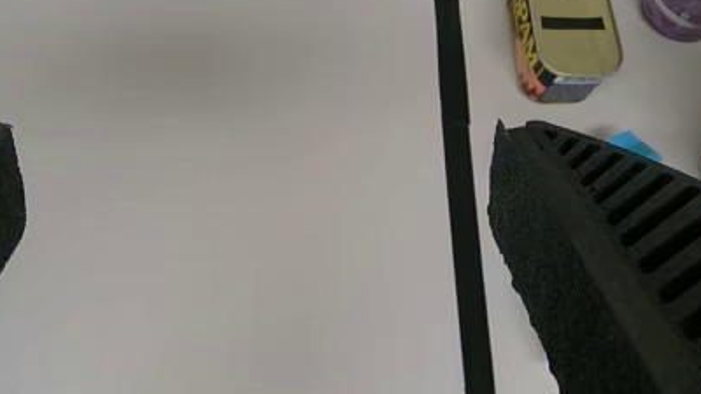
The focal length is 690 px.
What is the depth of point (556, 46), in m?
0.449
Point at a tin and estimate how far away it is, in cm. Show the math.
Location: (568, 39)
Edge pixels: (515, 30), (612, 18)
Apparent size = √((612 − 515)² + (30 − 18)²) = 98 px
Actual size ≈ 6.3 cm
Depth = focal length × actual size ÷ apparent size = 690 × 6.3 ÷ 98 = 44.4 cm
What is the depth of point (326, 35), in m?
0.502
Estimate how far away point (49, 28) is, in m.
0.500
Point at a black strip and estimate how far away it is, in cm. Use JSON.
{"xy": [451, 42], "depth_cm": 50.2}
